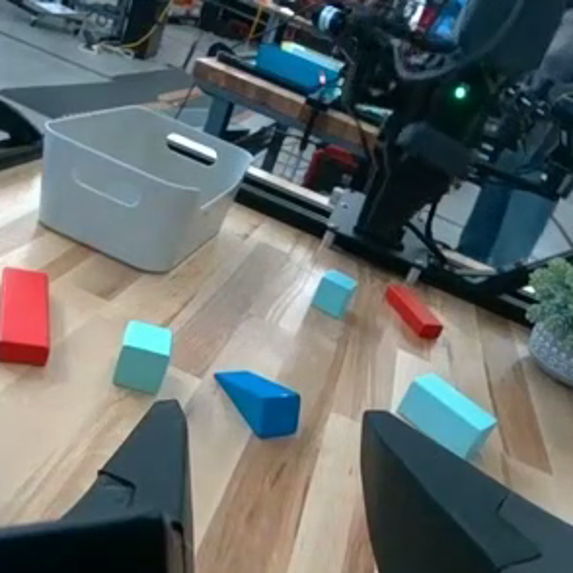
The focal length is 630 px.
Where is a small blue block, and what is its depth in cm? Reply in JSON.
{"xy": [269, 404], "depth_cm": 39.2}
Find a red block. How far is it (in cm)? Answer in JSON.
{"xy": [416, 316], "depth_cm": 62.1}
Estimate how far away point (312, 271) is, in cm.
65.8
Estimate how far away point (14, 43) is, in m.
4.54
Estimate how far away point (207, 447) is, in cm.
36.9
